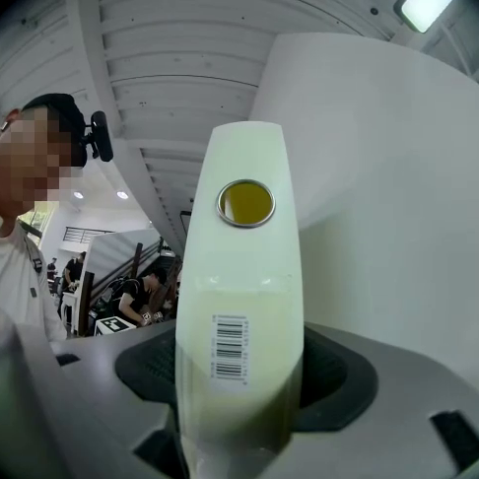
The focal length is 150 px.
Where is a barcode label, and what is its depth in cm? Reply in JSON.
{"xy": [229, 347], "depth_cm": 7.7}
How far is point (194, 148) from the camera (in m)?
1.252
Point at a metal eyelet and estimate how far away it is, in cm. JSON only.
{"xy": [244, 203], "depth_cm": 10.0}
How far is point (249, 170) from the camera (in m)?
0.107
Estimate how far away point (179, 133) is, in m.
1.173
